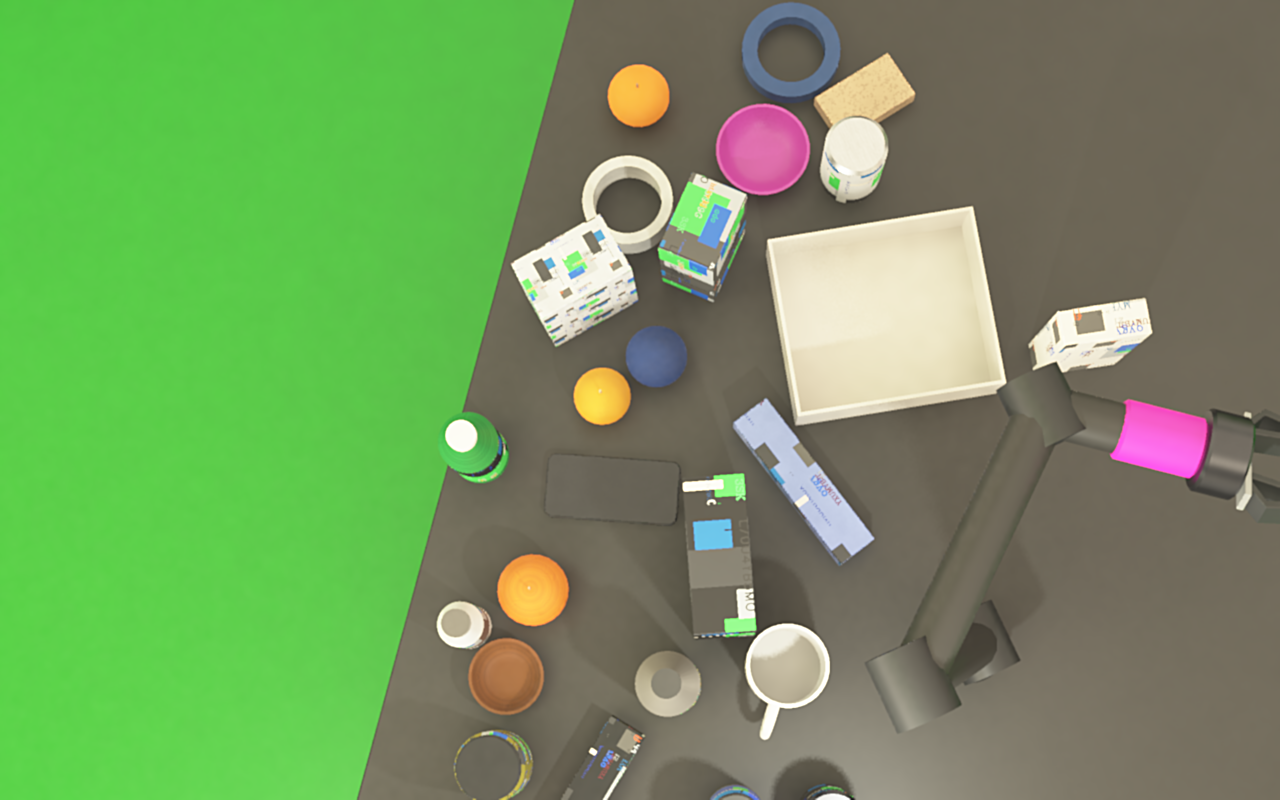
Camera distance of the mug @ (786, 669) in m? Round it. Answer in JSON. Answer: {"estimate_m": 2.0}
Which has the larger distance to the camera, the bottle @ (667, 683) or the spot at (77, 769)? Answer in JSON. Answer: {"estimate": "spot at (77, 769)"}
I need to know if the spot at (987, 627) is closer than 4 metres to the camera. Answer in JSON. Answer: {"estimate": true}
